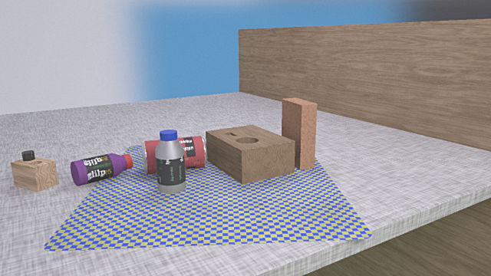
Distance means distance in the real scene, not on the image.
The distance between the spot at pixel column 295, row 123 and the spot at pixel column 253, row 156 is 12.4 centimeters.
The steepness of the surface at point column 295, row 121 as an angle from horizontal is 90°.
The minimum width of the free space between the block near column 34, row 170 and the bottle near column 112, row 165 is 2.3 centimeters.
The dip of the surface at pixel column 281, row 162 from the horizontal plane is 90°.
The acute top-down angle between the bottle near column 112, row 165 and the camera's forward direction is 48°.
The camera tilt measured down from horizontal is 15°.
